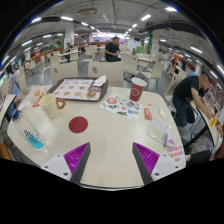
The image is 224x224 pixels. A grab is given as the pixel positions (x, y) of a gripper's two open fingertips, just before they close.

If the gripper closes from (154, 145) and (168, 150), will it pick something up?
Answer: No

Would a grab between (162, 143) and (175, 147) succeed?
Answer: Yes

